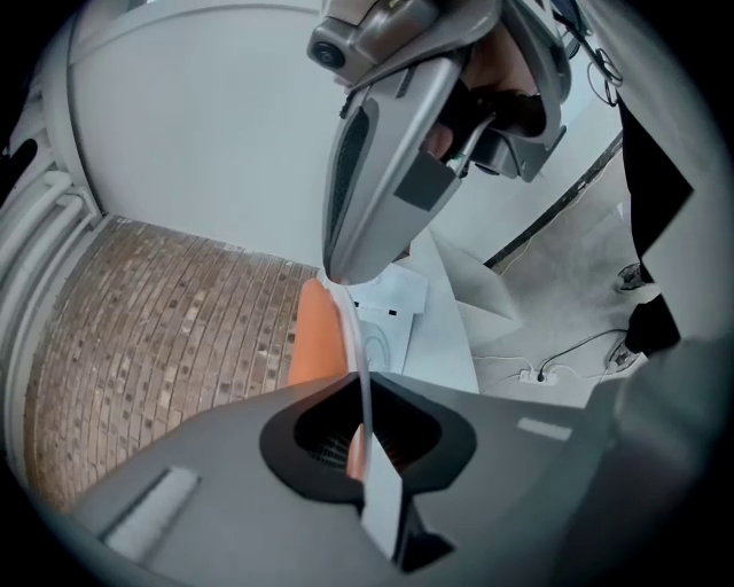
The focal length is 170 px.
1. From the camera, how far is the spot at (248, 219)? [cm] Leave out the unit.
68.4
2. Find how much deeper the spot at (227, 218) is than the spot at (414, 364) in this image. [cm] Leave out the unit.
26.2
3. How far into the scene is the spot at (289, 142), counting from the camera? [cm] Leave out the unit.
45.8
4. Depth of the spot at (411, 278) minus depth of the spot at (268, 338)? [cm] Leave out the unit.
-25.4
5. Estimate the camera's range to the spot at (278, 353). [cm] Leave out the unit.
64.8
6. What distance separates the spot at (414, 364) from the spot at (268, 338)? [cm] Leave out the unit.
59.0
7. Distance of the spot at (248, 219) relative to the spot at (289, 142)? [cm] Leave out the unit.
40.6
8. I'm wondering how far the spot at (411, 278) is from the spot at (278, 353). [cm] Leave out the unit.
60.3
